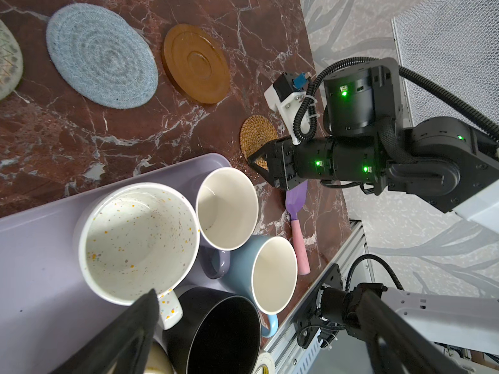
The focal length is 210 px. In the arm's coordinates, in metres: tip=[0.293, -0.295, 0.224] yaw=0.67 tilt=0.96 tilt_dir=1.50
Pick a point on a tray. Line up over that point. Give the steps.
Tray: pixel (30, 312)
Where the gripper would land: (127, 258)
Offset right in the picture ~ -0.072 m
Offset up in the picture ~ -0.036 m
Picture right, in the arm's axes = (cos(yaw), sin(yaw)) = (cos(0.67), sin(0.67)) = (0.784, 0.621)
Picture up, in the arm's axes = (-sin(yaw), cos(yaw)) = (-0.621, 0.784)
Move = offset right * picture right + offset up * picture up = -0.072 * (0.784, 0.621) + (-0.036) * (-0.621, 0.784) = (-0.034, -0.073) m
Goal = tip + move = (0.293, -0.295) + (-0.034, -0.073) = (0.259, -0.368) m
Distance to move = sqrt((-0.034)**2 + (-0.073)**2) = 0.081 m
Lined up before moving (within 0.02 m)? 0.081 >= 0.02, so no
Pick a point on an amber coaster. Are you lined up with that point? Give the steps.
Amber coaster: pixel (194, 61)
Where the gripper would land: (127, 258)
Offset right in the picture ~ 0.062 m
Offset up in the picture ~ 0.261 m
Picture right, in the arm's axes = (cos(yaw), sin(yaw)) = (cos(0.67), sin(0.67)) = (0.784, 0.621)
Picture up, in the arm's axes = (-sin(yaw), cos(yaw)) = (-0.621, 0.784)
Move = offset right * picture right + offset up * picture up = 0.062 * (0.784, 0.621) + 0.261 * (-0.621, 0.784) = (-0.113, 0.243) m
Goal = tip + move = (0.293, -0.295) + (-0.113, 0.243) = (0.180, -0.052) m
Distance to move = sqrt((-0.113)**2 + 0.243**2) = 0.268 m
Lined up (within 0.02 m)? 0.268 >= 0.02, so no
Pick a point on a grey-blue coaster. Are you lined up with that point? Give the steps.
Grey-blue coaster: pixel (101, 57)
Where the gripper would land: (127, 258)
Offset right in the picture ~ -0.047 m
Offset up in the picture ~ 0.208 m
Picture right, in the arm's axes = (cos(yaw), sin(yaw)) = (cos(0.67), sin(0.67)) = (0.784, 0.621)
Picture up, in the arm's axes = (-sin(yaw), cos(yaw)) = (-0.621, 0.784)
Move = offset right * picture right + offset up * picture up = -0.047 * (0.784, 0.621) + 0.208 * (-0.621, 0.784) = (-0.166, 0.134) m
Goal = tip + move = (0.293, -0.295) + (-0.166, 0.134) = (0.127, -0.161) m
Distance to move = sqrt((-0.166)**2 + 0.134**2) = 0.213 m
Lined up (within 0.02 m)? 0.213 >= 0.02, so no
